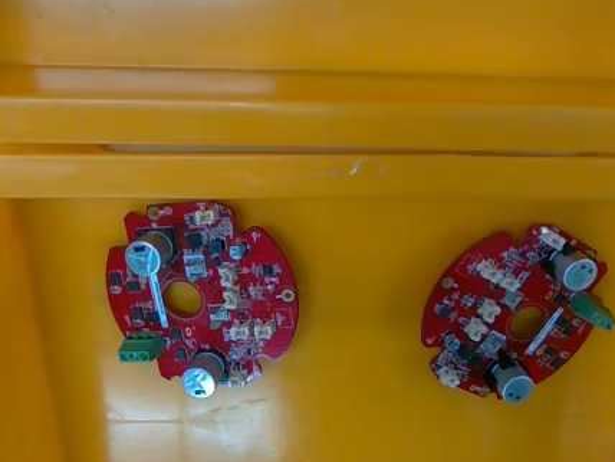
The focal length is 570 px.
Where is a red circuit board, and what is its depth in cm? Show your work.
Position in the image: (460, 298)
Endpoints: (421, 332), (572, 294)
Size in pixels = √((572 − 421)² + (332 − 294)²) = 156 px
True size ≈ 7.5 cm
Distance from the camera = focal length × true size / size in pixels = 570 × 7.5 / 156 = 27.4 cm
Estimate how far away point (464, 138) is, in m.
0.184
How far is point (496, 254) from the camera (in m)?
0.253
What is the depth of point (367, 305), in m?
0.273
